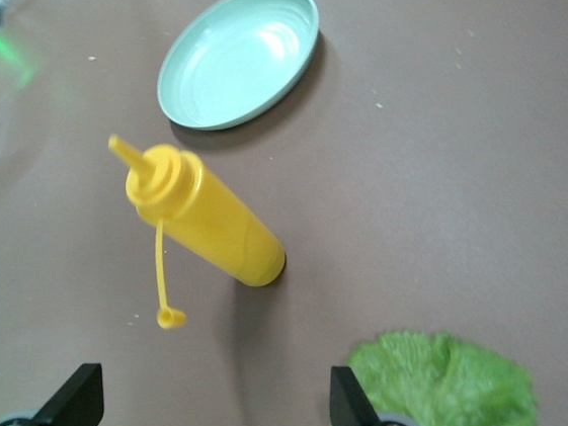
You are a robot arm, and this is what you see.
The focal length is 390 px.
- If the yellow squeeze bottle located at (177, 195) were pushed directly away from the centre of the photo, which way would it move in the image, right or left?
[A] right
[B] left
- [B] left
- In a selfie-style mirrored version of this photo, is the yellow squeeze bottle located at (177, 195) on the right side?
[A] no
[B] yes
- [B] yes
